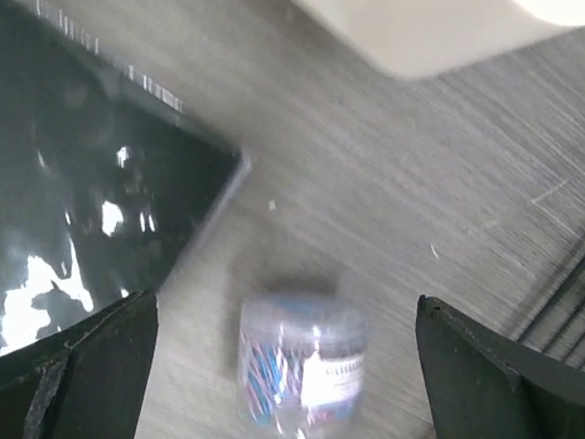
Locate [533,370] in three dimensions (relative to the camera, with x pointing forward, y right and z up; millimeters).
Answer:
(86, 43, -27)

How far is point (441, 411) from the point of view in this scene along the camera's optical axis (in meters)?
0.121

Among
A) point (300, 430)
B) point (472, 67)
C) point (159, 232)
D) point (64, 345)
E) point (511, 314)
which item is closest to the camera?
point (64, 345)

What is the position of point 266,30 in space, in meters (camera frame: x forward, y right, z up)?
(0.239, -0.012, 0.089)

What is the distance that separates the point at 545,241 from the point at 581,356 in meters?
0.081

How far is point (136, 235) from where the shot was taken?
0.228 m

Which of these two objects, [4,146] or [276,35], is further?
[276,35]

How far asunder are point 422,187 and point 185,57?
0.137m

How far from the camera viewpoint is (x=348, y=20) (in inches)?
6.25

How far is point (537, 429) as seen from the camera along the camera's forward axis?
74 millimetres

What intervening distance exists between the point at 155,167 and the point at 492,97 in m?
0.183

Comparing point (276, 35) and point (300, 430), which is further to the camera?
point (276, 35)

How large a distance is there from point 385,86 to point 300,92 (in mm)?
45

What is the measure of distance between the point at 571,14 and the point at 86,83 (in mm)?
188

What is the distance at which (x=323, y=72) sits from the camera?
0.812 feet

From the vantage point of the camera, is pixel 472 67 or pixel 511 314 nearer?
pixel 472 67

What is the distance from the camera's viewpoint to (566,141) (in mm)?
287

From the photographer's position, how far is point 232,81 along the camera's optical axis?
23.7cm

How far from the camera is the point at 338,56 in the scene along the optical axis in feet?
0.816

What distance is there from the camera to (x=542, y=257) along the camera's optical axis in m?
0.291

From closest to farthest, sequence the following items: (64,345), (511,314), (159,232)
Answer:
(64,345) < (159,232) < (511,314)

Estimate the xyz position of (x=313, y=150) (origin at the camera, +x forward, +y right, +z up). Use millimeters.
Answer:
(250, 10, 34)

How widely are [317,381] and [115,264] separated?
0.106 meters
